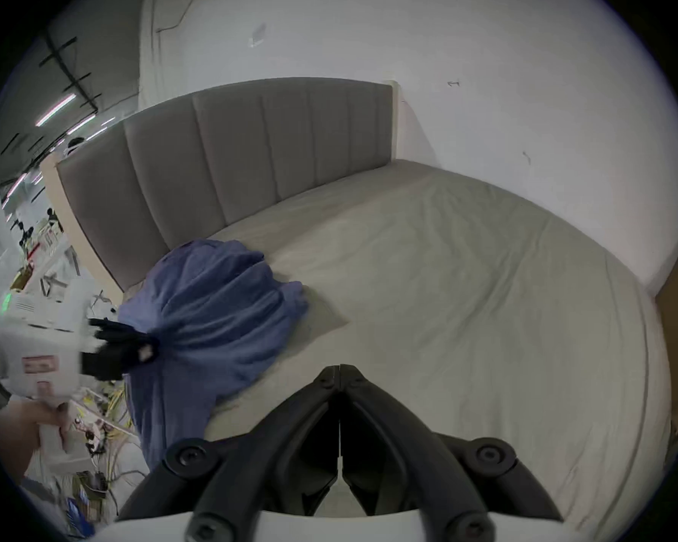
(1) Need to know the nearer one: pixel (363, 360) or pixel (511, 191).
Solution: pixel (363, 360)
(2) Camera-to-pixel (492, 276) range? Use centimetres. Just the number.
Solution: 31.9
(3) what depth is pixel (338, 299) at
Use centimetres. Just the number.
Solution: 31.0
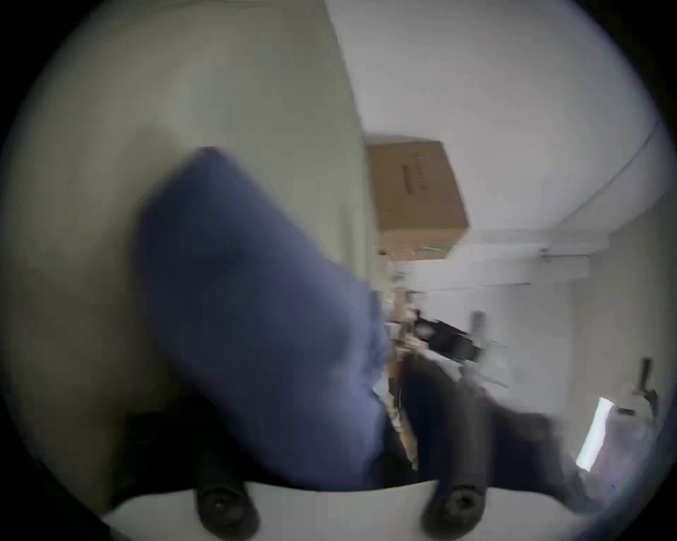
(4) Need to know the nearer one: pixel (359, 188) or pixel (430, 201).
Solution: pixel (359, 188)
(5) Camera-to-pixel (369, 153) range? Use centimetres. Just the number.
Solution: 107.1
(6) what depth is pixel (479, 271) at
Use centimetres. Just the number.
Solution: 301.7
